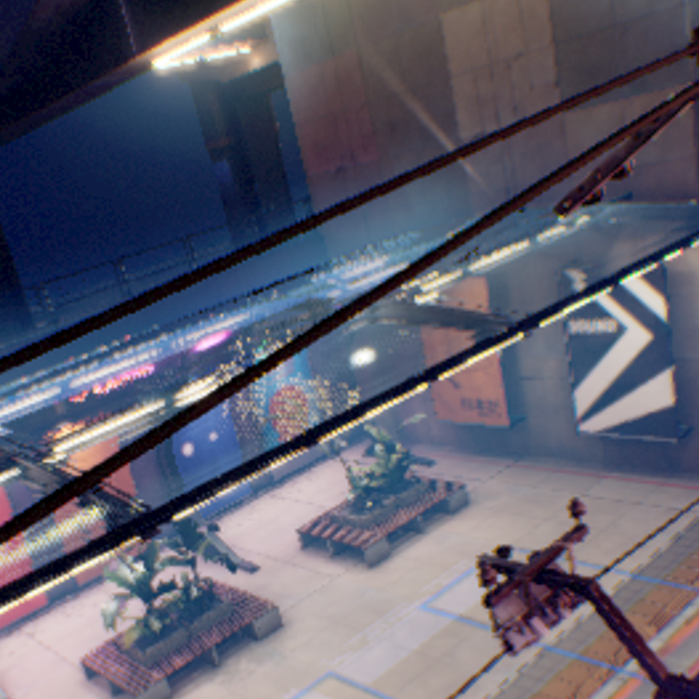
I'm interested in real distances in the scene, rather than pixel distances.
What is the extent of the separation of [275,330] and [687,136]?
9.88 m

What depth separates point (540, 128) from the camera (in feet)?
74.5

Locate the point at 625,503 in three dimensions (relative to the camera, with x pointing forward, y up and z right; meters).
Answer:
(21.51, -3.94, 6.63)

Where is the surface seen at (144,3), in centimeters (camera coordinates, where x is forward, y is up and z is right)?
(1759, 659, -413)

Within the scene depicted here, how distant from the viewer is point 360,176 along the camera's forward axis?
89.3 ft

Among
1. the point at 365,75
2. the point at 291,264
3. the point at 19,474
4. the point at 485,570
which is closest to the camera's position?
the point at 485,570

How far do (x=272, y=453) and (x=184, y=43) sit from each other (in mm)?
11111

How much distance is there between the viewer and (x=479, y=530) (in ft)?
71.0

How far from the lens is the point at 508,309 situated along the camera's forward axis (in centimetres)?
2487

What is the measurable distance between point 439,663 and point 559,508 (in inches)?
272

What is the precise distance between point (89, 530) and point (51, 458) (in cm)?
1307

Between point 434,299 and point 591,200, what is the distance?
19489 mm

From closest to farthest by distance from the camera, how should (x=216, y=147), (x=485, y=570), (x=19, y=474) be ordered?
(x=485, y=570), (x=19, y=474), (x=216, y=147)

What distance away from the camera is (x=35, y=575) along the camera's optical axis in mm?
8066

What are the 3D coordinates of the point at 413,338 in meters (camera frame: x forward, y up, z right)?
(27.70, 0.12, 1.85)

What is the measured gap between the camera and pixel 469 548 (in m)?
20.8

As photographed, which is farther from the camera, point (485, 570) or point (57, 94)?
point (57, 94)

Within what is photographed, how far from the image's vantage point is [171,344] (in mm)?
17024

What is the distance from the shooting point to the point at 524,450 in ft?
85.0

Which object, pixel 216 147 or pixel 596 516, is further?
pixel 216 147

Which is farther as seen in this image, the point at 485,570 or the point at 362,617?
the point at 362,617

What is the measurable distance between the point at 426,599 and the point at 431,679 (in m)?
3.03

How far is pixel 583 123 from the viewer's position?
72.0 ft
